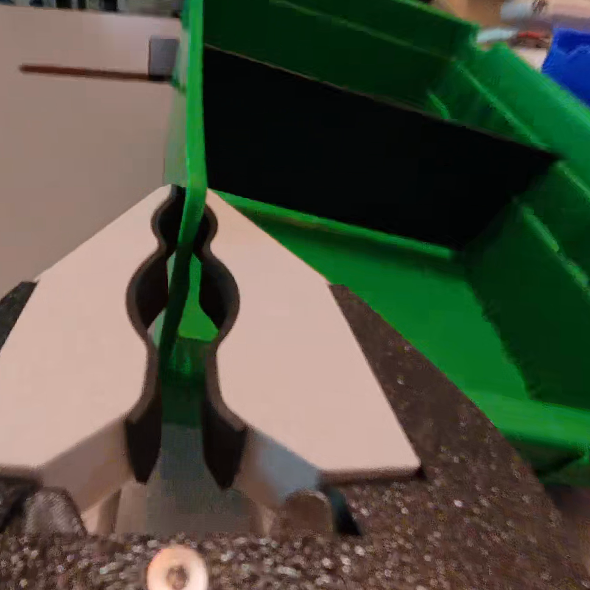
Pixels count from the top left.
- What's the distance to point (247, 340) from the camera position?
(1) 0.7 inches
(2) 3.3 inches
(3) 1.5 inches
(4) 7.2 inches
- (2)
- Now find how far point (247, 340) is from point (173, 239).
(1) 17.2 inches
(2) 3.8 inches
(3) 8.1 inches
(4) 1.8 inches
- (4)
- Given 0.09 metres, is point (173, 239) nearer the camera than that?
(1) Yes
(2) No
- (2)
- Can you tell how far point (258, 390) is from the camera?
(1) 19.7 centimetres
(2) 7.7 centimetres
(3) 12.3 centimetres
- (2)
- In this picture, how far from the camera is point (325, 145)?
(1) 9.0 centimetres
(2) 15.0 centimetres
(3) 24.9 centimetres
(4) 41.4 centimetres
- (3)
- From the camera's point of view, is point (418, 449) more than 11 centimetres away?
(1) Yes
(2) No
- (2)
